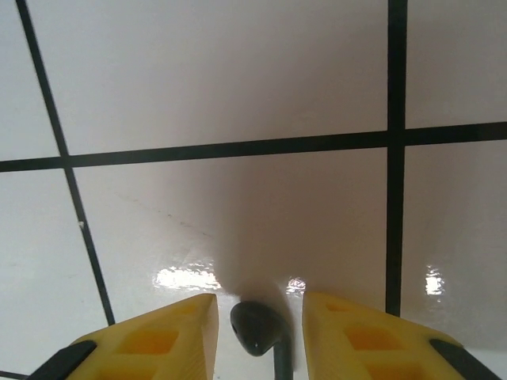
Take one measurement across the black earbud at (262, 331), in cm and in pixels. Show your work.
True size ≈ 2.7 cm
Opposite edges: (236, 305), (292, 361)
Size in the image = √((292 − 236)² + (361 − 305)²) = 79 px
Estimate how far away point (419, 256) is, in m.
0.08
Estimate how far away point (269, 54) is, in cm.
7.6
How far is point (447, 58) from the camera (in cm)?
6.7
